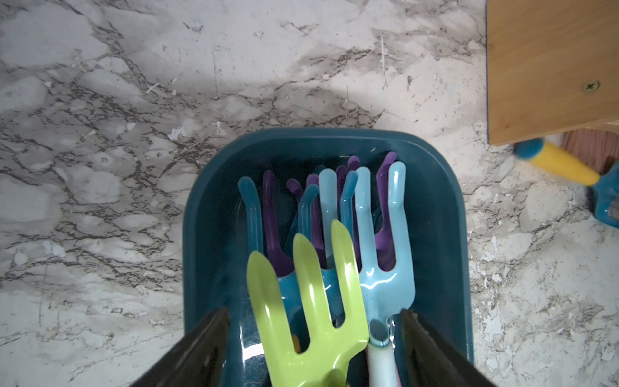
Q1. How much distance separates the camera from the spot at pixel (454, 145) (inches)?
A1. 8.6

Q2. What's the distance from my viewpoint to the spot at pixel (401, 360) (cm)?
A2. 15.7

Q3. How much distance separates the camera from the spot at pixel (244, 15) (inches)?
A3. 7.0

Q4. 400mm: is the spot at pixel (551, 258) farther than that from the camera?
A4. no

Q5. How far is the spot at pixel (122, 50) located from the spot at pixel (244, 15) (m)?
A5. 0.093

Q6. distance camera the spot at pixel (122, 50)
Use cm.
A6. 15.7

